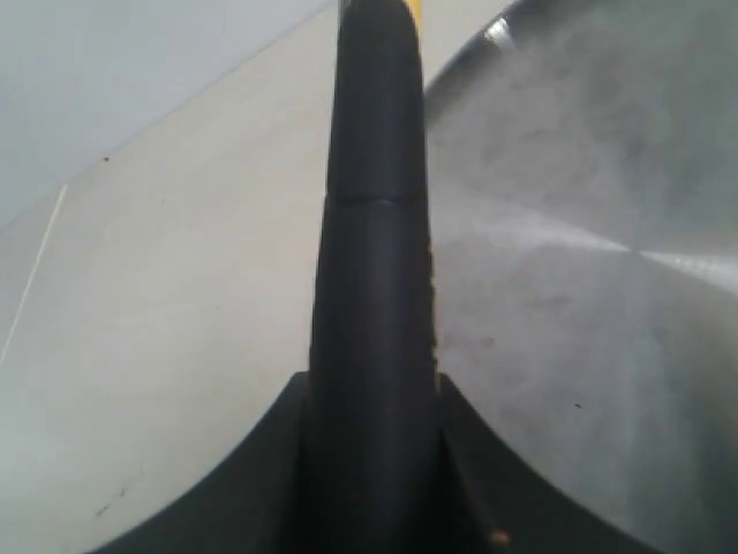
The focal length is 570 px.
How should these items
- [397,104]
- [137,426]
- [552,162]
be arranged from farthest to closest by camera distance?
[137,426], [552,162], [397,104]

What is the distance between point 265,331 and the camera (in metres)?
0.326

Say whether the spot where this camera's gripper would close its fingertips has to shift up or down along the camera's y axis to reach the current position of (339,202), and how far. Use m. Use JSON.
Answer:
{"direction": "up", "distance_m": 0.040}

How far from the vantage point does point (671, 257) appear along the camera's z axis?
0.600 ft

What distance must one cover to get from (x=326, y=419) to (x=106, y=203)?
586 millimetres

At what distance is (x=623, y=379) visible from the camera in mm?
178

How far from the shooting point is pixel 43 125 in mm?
633

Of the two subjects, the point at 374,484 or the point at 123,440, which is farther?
the point at 123,440

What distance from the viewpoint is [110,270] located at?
1.708 feet

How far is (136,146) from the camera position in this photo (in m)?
0.603

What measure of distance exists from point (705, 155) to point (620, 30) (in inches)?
2.73

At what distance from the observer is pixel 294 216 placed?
354 millimetres

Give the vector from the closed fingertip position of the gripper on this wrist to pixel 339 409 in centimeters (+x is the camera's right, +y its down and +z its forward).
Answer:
(-0.4, -1.0, -3.9)

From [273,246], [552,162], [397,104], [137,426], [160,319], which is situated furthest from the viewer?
[160,319]

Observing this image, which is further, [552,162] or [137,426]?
[137,426]

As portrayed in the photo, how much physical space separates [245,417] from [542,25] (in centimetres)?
24.3

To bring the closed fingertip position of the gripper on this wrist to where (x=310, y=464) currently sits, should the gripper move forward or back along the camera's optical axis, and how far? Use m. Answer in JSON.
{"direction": "back", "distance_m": 0.039}

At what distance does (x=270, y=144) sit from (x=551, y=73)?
0.226 m

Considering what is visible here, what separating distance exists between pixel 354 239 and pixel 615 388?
126 millimetres

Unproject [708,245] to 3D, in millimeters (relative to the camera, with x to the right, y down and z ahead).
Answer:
(105, -3, 177)

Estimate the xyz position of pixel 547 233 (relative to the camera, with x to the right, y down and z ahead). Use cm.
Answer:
(6.8, -0.8, 21.6)

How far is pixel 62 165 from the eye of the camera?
2.276 ft

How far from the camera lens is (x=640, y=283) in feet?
0.611

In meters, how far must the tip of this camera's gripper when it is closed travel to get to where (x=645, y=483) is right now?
0.095

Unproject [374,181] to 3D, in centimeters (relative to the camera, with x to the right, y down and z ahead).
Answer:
(0.1, -1.2, 9.4)

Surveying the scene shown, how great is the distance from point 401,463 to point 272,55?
445 millimetres

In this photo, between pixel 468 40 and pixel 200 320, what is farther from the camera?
pixel 200 320
